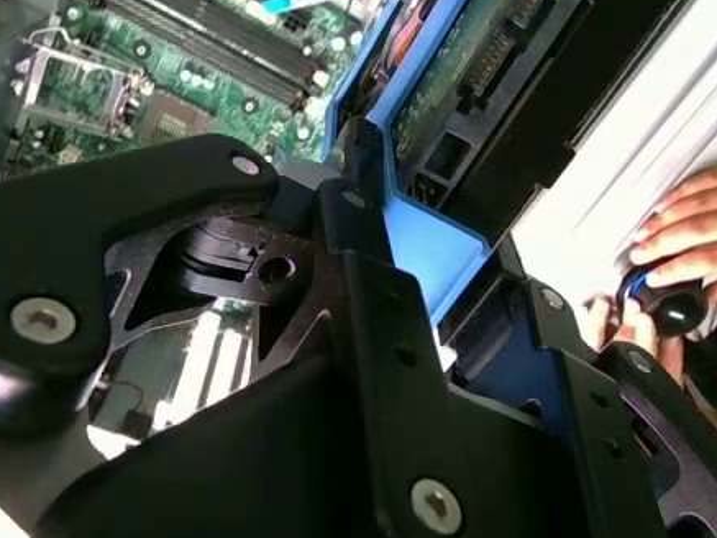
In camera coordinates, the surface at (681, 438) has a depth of 10.5 cm.
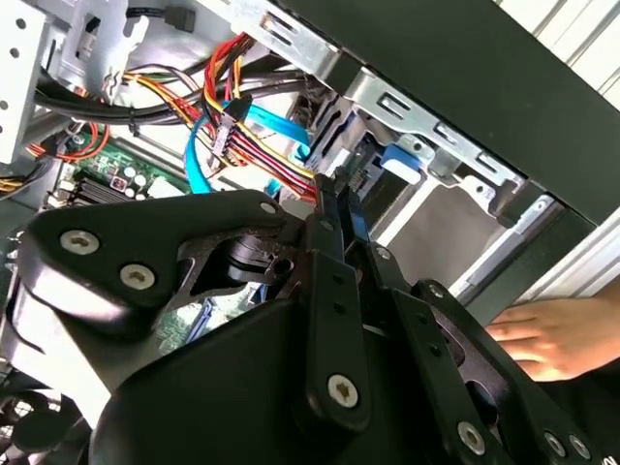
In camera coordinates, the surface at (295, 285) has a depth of 9.8 cm.
